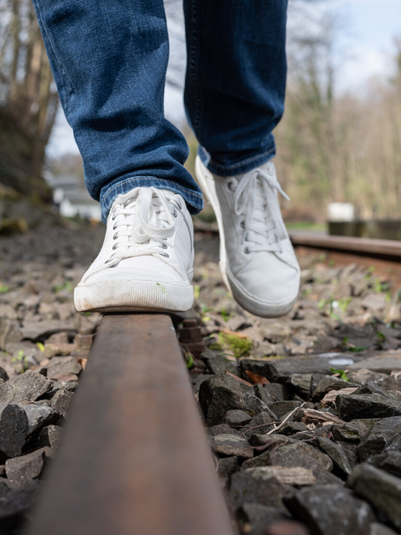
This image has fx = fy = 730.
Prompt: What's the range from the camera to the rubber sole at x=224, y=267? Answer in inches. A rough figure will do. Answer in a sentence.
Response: In this image, the depth of the rubber sole at x=224, y=267 is roughly 36 in.

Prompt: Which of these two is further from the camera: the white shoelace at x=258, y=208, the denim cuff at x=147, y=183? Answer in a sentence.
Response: Between the denim cuff at x=147, y=183 and the white shoelace at x=258, y=208, the one that lies farther from the camera is the white shoelace.

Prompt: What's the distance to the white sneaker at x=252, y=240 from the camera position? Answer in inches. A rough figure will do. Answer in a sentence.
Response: The distance from the camera to the white sneaker at x=252, y=240 is 36 in.

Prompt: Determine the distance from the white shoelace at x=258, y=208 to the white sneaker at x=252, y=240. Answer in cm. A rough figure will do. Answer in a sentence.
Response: Measured point to point, the white shoelace at x=258, y=208 and the white sneaker at x=252, y=240 are 5 cm apart.

